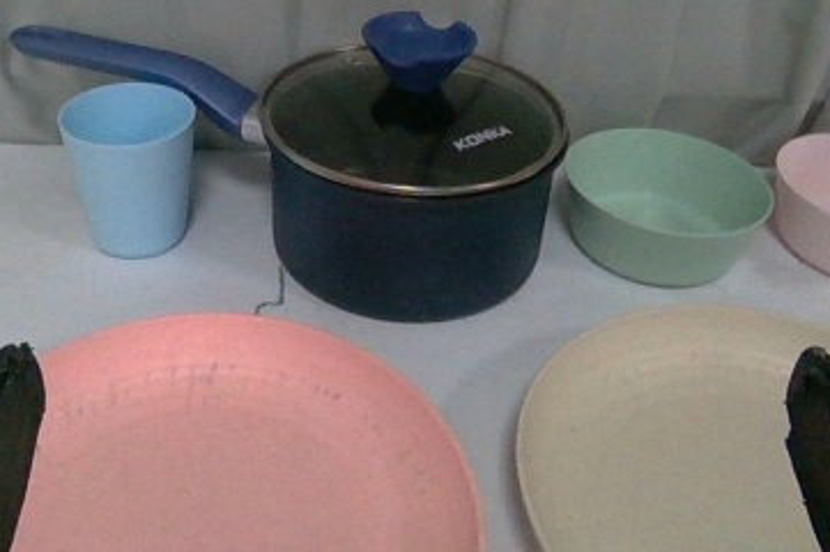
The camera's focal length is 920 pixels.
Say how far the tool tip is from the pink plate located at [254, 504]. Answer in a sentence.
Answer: That's about 32.0 centimetres.
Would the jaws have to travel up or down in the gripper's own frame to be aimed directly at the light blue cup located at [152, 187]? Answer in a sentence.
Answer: The gripper should go down.
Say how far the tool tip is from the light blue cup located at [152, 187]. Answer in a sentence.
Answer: That's about 42.6 centimetres.
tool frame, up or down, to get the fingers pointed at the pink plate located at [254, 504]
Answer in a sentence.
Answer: You'd move down.
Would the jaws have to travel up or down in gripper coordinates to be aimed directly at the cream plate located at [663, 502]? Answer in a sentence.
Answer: Shift down.
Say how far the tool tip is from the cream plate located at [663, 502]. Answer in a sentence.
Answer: That's about 34.9 centimetres.
